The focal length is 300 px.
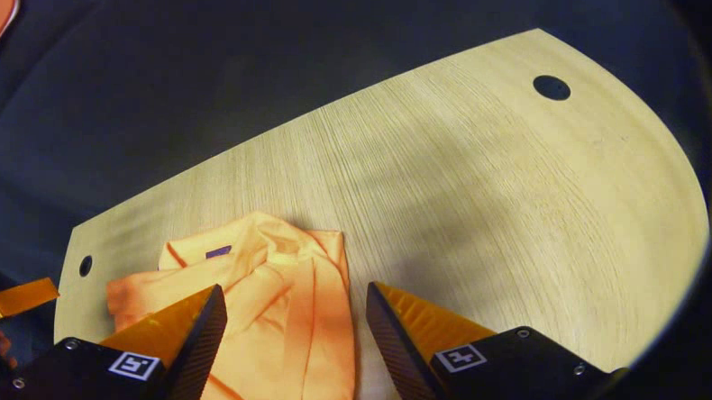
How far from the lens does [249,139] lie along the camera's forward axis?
1.347 feet

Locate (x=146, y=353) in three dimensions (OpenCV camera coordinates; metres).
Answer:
(-0.067, 0.065, 0.068)

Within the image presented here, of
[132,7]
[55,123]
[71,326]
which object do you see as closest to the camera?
[132,7]

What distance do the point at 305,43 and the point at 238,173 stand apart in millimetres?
219

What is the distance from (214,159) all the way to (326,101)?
207mm

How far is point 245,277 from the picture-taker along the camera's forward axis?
0.269 metres

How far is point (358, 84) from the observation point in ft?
1.255

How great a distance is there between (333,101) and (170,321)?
14.96 inches

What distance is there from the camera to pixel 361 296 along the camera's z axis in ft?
0.789

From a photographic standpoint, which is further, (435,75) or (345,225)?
(435,75)

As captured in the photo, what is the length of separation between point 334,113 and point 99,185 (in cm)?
44.3

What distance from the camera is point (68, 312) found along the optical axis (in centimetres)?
29.8

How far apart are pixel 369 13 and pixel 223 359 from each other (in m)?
0.446

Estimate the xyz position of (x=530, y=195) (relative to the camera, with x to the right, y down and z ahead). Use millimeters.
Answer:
(169, 1, 242)

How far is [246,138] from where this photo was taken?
0.406 metres

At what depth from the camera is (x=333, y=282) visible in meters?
0.242

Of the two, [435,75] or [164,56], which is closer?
[164,56]

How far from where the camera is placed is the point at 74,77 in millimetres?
187

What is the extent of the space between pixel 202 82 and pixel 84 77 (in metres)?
0.159

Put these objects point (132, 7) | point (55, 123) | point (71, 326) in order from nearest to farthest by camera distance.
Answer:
point (132, 7), point (55, 123), point (71, 326)

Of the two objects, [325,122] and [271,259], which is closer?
[271,259]

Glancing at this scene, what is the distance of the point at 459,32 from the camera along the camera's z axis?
13.10 inches

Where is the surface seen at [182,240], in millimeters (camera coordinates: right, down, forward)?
(-220, 65, 324)
